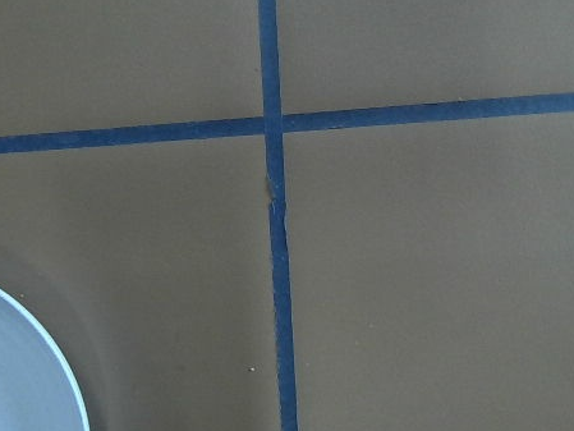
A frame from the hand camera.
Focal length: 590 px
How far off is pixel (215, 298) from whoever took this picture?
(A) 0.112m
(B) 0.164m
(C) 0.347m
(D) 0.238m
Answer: (C)
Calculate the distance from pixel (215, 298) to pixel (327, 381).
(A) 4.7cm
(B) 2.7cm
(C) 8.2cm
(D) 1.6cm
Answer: (C)
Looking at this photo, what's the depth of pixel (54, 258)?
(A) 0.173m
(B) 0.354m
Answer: (B)
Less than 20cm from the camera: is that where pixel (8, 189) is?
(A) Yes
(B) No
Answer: (B)
